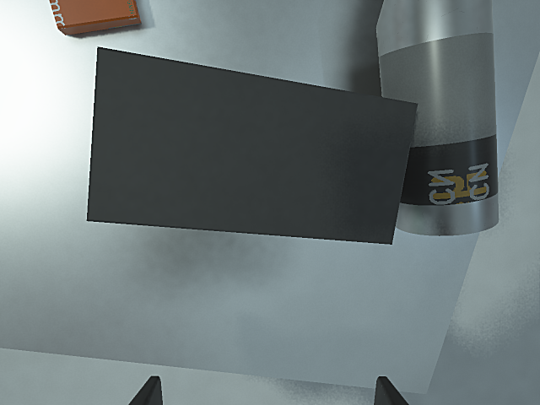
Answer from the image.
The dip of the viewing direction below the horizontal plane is 74°.
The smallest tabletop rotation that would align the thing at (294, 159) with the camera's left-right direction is 8°.
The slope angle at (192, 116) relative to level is 0°.
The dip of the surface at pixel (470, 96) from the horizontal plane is 4°.
